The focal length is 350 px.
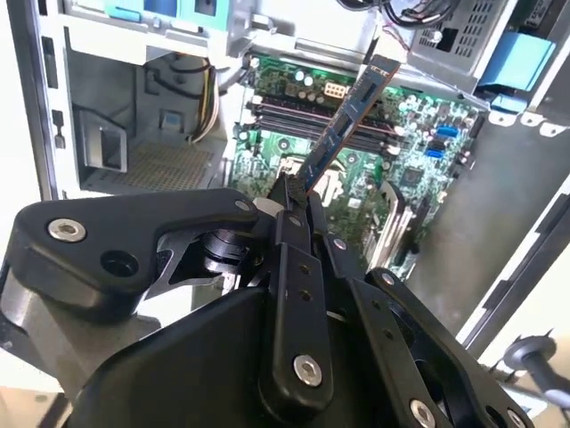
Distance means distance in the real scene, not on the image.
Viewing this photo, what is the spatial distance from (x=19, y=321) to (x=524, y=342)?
675 mm

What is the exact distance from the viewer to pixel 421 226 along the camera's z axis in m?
0.42

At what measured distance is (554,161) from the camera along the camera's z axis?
257 millimetres

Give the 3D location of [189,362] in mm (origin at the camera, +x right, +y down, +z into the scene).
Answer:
(-16, 26, 61)

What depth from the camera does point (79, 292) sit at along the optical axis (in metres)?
0.06

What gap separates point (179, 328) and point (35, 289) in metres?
0.03

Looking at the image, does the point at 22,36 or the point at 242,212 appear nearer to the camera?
the point at 242,212

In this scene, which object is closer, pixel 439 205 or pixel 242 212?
pixel 242 212

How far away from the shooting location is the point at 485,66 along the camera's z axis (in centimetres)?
21.2

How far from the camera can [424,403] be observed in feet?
0.21

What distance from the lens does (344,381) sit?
7.2 centimetres

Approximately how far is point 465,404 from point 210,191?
0.279 ft

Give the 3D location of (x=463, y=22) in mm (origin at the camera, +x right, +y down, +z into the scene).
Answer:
(125, -133, 243)

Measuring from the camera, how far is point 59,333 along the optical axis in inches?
2.44

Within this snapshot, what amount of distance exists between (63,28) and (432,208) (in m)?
0.38

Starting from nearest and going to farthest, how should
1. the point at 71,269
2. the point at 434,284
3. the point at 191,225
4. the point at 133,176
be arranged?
the point at 71,269 → the point at 191,225 → the point at 133,176 → the point at 434,284

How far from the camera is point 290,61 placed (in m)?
0.34

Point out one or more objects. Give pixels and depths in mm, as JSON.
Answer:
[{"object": "green motherboard", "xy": [392, 152], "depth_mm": 357}]
